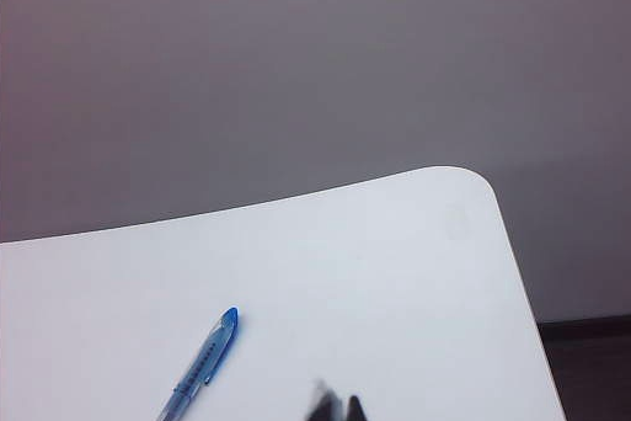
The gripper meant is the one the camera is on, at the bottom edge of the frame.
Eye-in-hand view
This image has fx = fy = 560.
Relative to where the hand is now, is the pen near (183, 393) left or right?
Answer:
Left.
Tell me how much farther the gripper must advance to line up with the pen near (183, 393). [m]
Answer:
0.160 metres.
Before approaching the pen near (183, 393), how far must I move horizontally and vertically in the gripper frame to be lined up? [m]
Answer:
0.121 metres left, 0.200 metres down.
